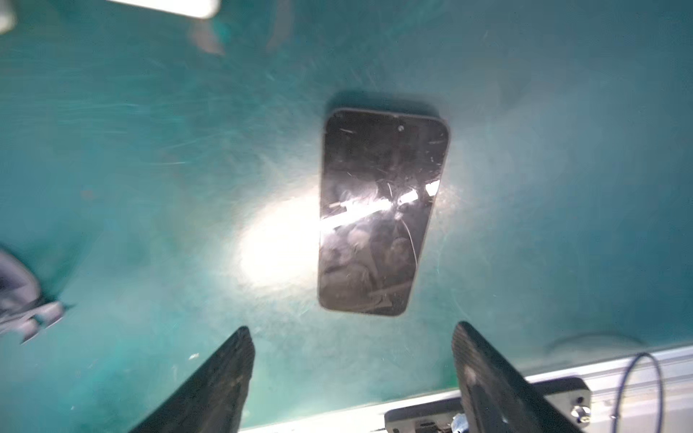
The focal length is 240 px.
- lateral/vertical alignment correction for the dark phone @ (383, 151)
Use a full sentence.
- To point right at the dark phone, I need to shift 2.1 centimetres right and 5.2 centimetres up.
- How far is it, along the gripper's heading, from the fingertips to the dark phone? Use a full sentence.
- Depth-wise, along the approach, the dark phone lies in front of the fingers by 8.2 centimetres.
